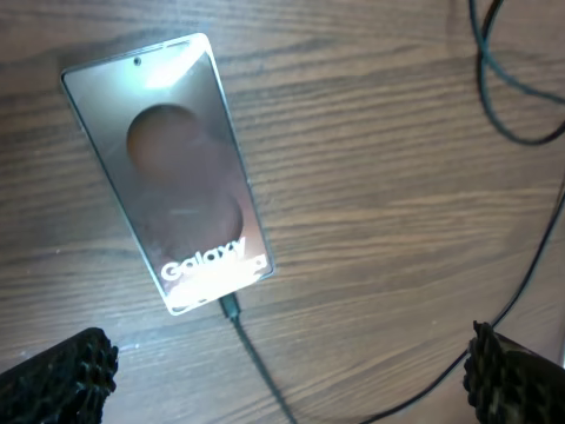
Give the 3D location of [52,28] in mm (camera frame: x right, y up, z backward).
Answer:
(-114, 91, -192)

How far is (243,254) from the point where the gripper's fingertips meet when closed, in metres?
0.173

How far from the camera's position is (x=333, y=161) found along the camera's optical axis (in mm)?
278

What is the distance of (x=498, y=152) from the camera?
33.9 cm

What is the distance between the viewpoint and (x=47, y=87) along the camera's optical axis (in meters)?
0.199

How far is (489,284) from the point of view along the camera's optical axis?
404 millimetres

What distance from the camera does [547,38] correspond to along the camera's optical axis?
12.37 inches

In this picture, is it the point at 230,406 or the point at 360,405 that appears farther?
the point at 360,405

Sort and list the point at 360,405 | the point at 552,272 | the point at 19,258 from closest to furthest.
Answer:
the point at 19,258 < the point at 360,405 < the point at 552,272

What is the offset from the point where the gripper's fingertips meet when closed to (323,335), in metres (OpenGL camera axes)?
(0.034, -0.075, -0.241)

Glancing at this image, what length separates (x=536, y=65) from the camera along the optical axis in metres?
0.320

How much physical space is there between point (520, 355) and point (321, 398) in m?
0.329

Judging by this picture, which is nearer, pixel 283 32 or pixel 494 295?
pixel 283 32

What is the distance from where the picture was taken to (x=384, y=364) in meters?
0.384

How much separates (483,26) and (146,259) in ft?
0.975

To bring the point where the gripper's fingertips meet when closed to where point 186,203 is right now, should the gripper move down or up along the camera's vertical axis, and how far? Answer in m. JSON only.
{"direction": "up", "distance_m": 0.039}

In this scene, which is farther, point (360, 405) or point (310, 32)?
point (360, 405)

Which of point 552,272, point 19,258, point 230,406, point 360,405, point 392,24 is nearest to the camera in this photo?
point 19,258

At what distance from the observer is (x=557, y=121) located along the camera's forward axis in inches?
13.95

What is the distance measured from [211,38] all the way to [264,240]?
132 millimetres

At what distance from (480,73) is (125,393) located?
1.200 feet

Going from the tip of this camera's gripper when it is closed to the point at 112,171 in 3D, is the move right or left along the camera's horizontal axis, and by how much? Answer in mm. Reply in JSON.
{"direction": "left", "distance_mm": 99}

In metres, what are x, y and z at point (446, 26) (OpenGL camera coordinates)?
(0.120, 0.135, -0.274)

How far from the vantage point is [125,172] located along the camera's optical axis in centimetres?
22.4

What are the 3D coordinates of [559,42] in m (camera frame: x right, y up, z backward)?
(0.240, 0.146, -0.321)

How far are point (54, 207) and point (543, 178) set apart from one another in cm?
42.4

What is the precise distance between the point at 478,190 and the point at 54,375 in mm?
356
